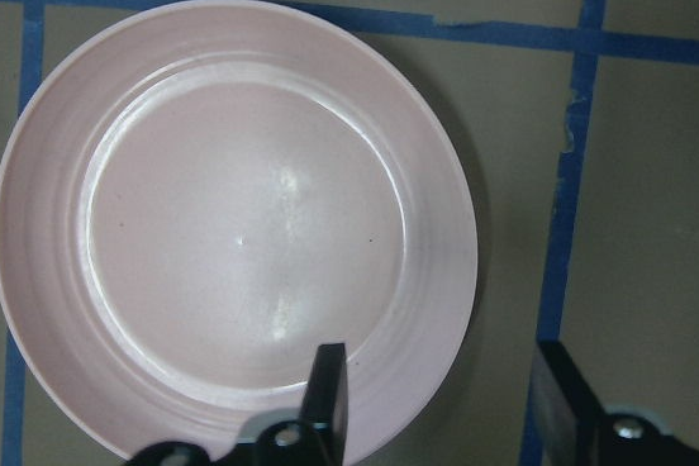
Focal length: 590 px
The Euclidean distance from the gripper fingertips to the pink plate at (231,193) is 13.6 cm.
